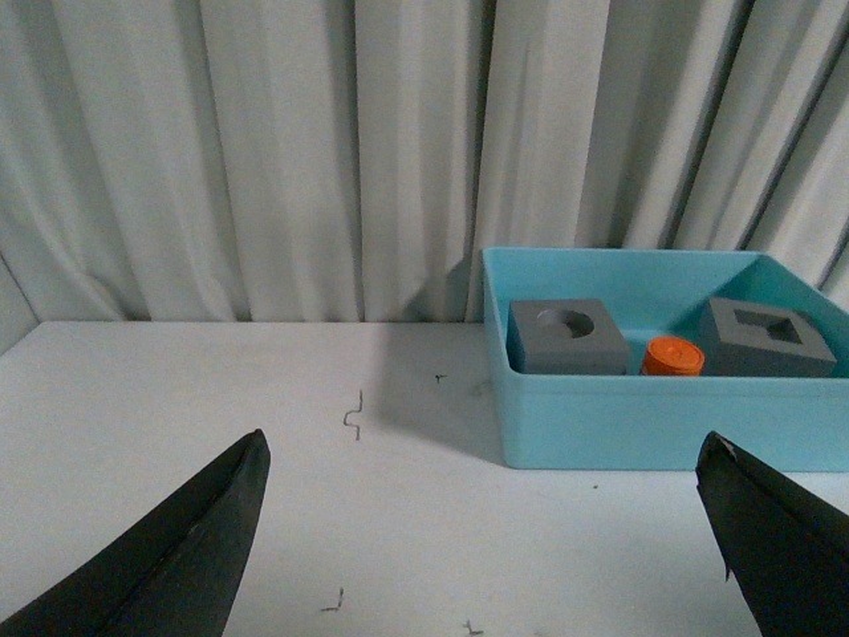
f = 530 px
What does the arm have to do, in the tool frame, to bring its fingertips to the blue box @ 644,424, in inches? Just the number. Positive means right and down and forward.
6.3, 7.8, 9.3

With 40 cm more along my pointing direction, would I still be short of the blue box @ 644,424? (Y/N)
N

